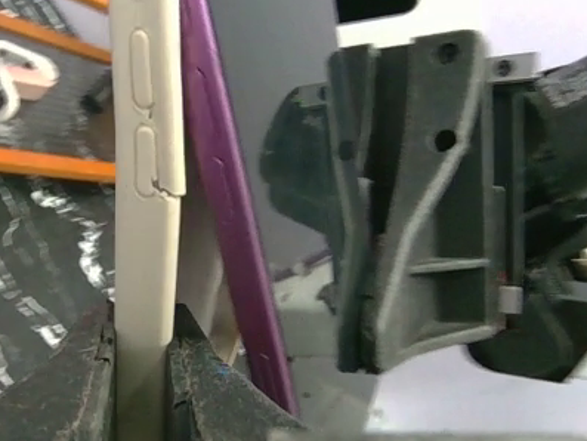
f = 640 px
Operator: Estimate how far from the lens the surface at (571,8) is.
1. 0.646 m
2. 0.458 m
Robot: 1. 0.646 m
Operator: Estimate how far from the lens the surface at (346,404) is.
1. 0.262 m
2. 0.184 m
Robot: 1. 0.262 m
Operator: Estimate how far from the lens the surface at (519,221) is.
1. 0.575 m
2. 0.241 m
3. 0.372 m
Robot: 2. 0.241 m
Operator: Estimate how far from the lens the surface at (48,206) is.
1. 0.975 m
2. 0.504 m
Robot: 2. 0.504 m
Operator: Estimate how far from the lens the surface at (139,429) is.
1. 0.072 m
2. 0.246 m
3. 0.163 m
4. 0.108 m
Robot: 4. 0.108 m
